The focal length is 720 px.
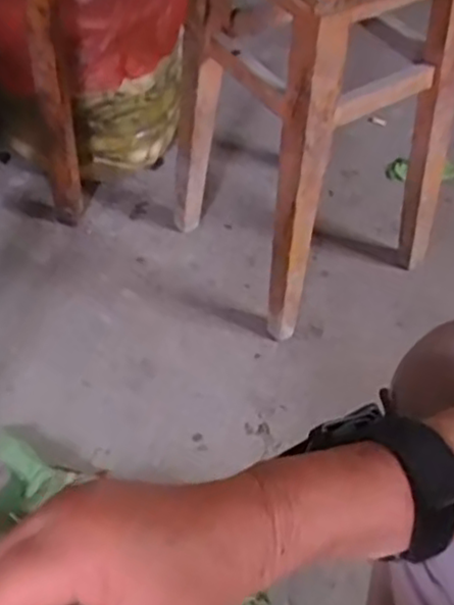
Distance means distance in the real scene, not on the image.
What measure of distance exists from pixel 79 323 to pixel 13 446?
0.180 metres

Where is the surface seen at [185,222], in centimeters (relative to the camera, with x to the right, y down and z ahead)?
(-5.8, -11.0, 100.0)

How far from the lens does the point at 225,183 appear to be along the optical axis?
1.085m

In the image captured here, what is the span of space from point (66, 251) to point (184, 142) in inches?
8.72

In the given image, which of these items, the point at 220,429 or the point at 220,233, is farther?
the point at 220,233

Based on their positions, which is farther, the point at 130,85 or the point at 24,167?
the point at 24,167

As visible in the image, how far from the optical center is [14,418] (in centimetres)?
80.2

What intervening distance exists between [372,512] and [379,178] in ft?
2.803

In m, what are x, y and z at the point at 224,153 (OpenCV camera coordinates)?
(-0.003, -0.235, 1.146)

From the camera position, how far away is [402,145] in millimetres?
1099

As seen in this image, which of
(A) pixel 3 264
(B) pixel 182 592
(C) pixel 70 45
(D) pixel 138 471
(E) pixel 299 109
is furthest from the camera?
(A) pixel 3 264

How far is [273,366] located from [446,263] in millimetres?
285

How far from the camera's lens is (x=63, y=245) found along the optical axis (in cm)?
98.5

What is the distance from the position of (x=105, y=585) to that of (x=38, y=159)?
88.8 cm

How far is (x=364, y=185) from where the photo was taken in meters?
1.071

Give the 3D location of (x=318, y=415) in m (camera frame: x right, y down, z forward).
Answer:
(0.106, 0.130, 0.828)

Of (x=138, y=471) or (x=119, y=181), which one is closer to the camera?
(x=138, y=471)

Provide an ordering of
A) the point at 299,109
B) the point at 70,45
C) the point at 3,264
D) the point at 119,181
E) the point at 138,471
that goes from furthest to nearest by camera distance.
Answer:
1. the point at 119,181
2. the point at 3,264
3. the point at 70,45
4. the point at 138,471
5. the point at 299,109

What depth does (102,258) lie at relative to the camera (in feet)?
3.210

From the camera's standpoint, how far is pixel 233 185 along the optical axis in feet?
3.540

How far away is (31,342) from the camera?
88.0 centimetres

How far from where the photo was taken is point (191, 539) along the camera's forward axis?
261 millimetres

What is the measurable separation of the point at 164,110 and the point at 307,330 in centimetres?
38.4
